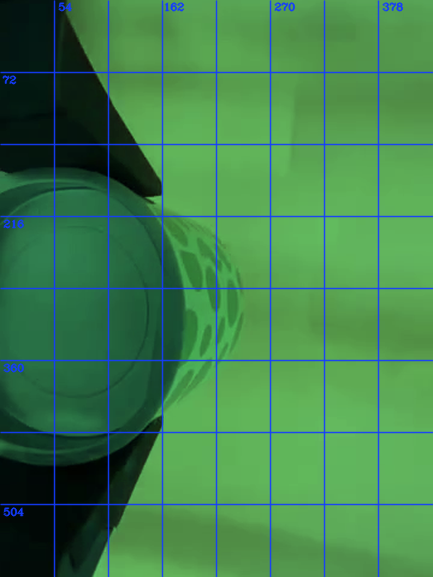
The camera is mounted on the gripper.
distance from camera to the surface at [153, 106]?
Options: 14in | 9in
9in
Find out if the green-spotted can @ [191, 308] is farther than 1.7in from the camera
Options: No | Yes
Yes
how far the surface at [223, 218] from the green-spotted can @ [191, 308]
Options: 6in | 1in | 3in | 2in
6in
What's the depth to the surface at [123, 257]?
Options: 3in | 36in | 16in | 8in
3in
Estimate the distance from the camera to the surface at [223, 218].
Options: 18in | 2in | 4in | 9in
9in
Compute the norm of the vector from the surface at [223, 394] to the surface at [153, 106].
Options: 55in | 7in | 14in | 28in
7in
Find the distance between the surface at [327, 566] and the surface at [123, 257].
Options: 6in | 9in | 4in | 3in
9in
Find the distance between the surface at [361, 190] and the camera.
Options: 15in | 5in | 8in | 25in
8in
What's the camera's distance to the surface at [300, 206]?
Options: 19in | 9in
9in
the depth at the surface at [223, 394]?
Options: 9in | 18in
9in
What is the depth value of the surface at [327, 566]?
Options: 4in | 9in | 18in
9in
